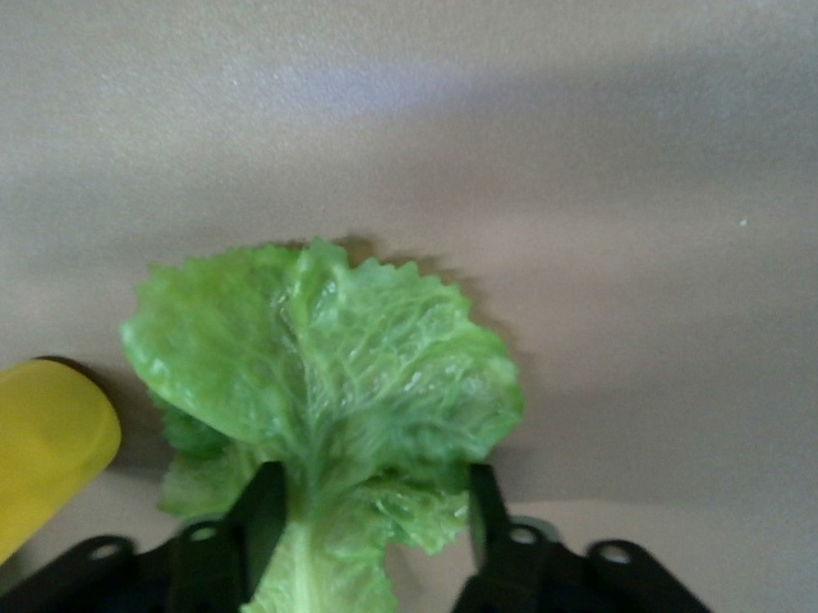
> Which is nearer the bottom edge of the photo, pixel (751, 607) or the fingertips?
Pixel (751, 607).
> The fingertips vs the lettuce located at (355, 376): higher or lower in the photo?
Lower.
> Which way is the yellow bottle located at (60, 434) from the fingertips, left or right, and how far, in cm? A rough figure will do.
Left: 10 cm.
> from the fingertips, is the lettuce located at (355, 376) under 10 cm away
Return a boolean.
True
